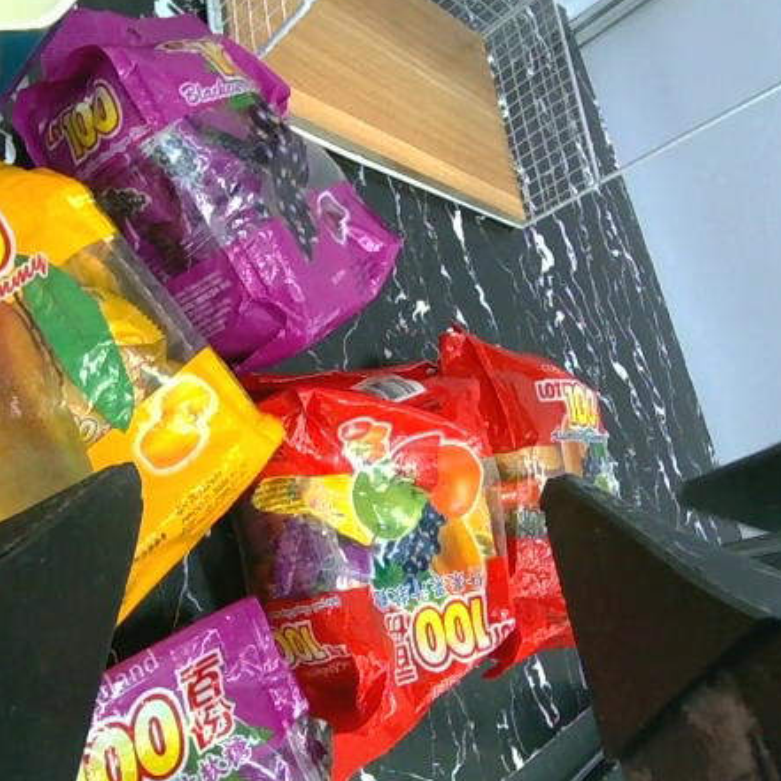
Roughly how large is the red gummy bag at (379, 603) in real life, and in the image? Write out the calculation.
Real span ~ 14.7 cm
Endpoints: (353, 391), (397, 741)
Span in pixels = sqrt((397 - 353)**2 + (741 - 391)**2) = 353 px
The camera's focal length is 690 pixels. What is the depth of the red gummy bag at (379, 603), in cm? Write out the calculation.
Depth = focal length * real span / span in pixels = 690 * 14.7 / 353 = 28.7 cm
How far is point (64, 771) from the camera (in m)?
0.108
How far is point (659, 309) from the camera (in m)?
0.773
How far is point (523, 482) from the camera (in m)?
0.367
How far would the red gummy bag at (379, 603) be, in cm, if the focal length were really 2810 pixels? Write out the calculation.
Depth = focal length * real span / span in pixels = 2810 * 14.7 / 353 = 117.0 cm
